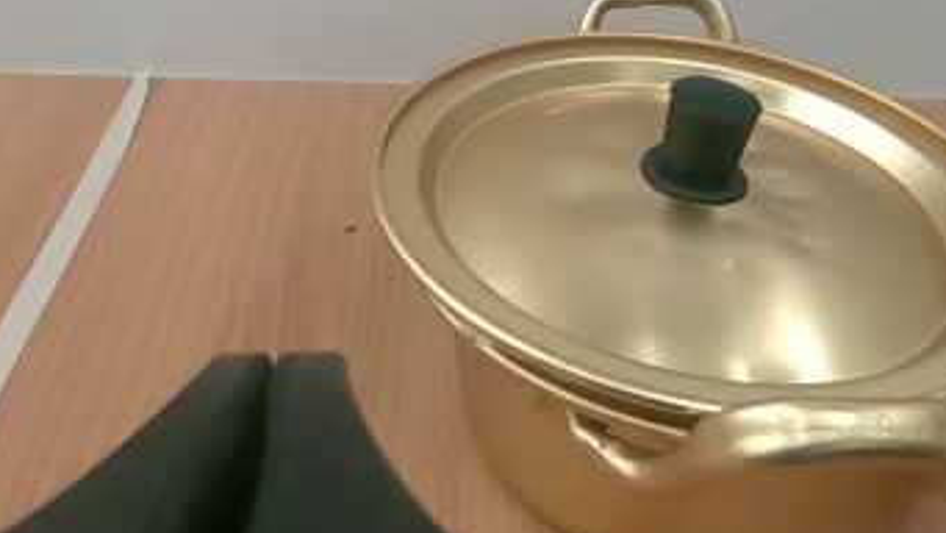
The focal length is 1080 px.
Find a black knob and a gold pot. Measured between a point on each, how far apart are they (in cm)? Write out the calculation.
Black knob: pixel (711, 115), depth ~ 26.6 cm
Gold pot: pixel (742, 334), depth ~ 23.8 cm
Difference in the image plane ~ 5.0 cm
Depth difference = 26.6 - 23.8 = 2.8 cm
Distance = sqrt(difference in the image plane**2 + depth difference**2) = sqrt(5.0**2 + 2.8**2) = 5.7 cm
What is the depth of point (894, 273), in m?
0.260
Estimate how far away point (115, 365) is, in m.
0.335
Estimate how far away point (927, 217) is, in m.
0.285
